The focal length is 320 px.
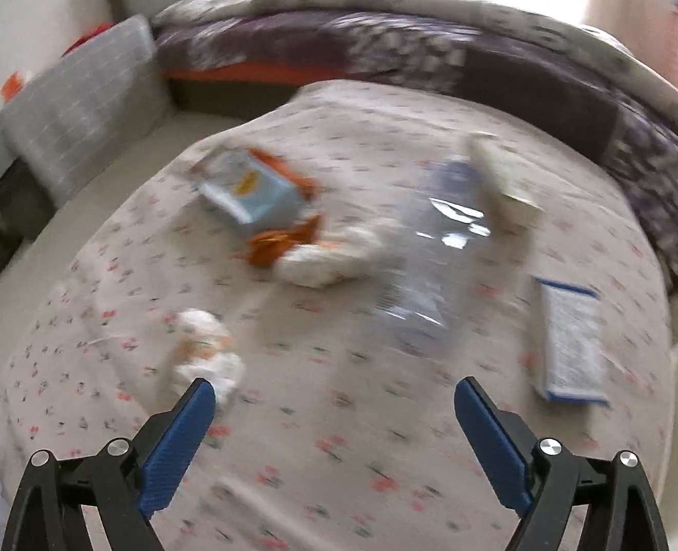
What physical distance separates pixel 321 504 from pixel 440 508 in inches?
2.81

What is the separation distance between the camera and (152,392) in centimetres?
19.4

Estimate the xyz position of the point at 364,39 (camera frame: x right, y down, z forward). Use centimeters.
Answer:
(5.0, -45.3, 47.8)

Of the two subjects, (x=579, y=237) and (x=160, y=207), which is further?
(x=160, y=207)

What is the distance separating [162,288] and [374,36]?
55.8cm

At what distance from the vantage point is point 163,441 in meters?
0.068

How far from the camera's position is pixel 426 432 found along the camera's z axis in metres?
0.171

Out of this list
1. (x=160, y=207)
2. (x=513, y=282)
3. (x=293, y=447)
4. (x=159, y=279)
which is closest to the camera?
(x=293, y=447)

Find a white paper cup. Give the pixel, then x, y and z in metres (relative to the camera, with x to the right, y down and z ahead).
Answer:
(505, 183), at (0.131, -0.075, 0.219)

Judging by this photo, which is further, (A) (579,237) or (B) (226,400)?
(A) (579,237)

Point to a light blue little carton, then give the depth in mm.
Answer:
(249, 196), 258 mm

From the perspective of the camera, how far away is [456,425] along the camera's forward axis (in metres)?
0.172

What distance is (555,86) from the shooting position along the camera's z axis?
0.330m

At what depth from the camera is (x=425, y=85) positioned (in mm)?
472

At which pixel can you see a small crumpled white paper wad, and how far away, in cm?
(205,354), 18.2 cm

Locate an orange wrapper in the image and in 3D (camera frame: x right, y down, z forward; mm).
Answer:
(279, 241), at (-46, -26, 243)

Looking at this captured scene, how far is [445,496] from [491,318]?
5.05 inches

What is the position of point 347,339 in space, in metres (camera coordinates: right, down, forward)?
(0.006, 0.043, 0.212)

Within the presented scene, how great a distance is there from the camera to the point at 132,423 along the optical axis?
18.0cm

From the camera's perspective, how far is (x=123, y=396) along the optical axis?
7.54 inches

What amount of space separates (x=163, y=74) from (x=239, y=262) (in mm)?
1235

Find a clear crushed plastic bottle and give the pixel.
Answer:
(434, 254)

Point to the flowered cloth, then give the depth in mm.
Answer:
(336,474), 161 mm
